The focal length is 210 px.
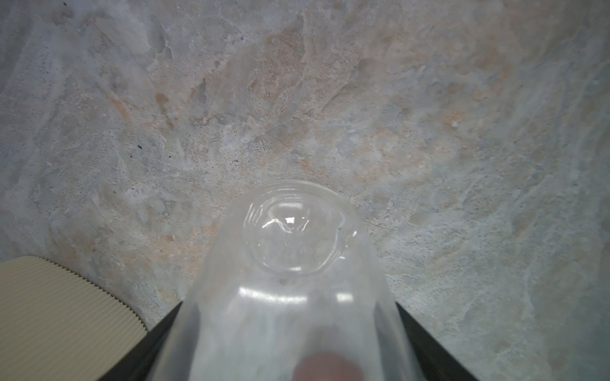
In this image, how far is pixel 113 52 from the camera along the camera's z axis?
0.634ft

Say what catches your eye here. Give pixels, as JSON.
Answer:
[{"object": "empty clear round glass jar", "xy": [296, 251]}]

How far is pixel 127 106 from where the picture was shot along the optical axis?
198 millimetres

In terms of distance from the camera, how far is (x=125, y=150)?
0.204 metres

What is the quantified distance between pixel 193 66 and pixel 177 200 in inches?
4.45

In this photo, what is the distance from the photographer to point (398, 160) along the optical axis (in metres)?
0.175

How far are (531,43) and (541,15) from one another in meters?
0.017

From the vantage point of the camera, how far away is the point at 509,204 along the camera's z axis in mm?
171

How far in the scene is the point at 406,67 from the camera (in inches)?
6.43

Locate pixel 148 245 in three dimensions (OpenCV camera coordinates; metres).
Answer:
(-0.147, 0.052, 0.219)

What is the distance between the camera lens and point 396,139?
0.567 ft

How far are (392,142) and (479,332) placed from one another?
0.182 meters

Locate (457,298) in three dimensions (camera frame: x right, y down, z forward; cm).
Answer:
(14.8, 8.9, 19.0)

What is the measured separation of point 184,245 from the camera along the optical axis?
0.214 meters

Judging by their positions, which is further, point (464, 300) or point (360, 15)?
point (464, 300)

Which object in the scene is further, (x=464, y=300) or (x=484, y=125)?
(x=464, y=300)

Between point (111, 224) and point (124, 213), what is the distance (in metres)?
0.021

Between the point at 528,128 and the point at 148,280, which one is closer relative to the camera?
the point at 528,128
